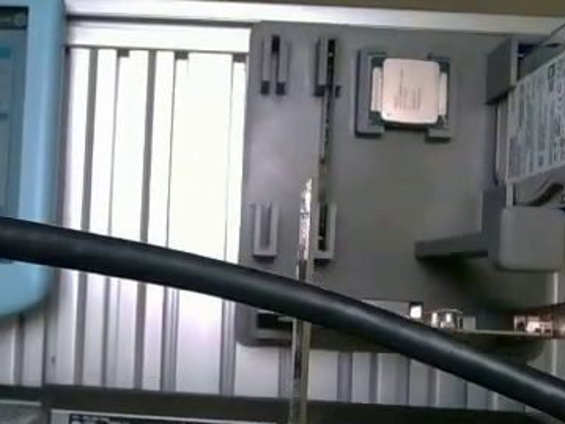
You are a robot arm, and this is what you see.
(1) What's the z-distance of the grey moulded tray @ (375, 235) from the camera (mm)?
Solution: Approx. 417 millimetres.
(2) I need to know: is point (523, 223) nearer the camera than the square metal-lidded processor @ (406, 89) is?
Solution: Yes.
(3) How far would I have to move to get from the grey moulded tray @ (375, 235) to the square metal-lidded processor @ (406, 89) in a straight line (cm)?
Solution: Approx. 10 centimetres.
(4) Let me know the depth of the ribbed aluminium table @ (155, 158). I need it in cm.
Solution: Approx. 42 centimetres.
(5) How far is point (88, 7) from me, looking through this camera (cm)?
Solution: Approx. 43 centimetres.
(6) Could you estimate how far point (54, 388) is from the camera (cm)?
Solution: Approx. 38 centimetres.
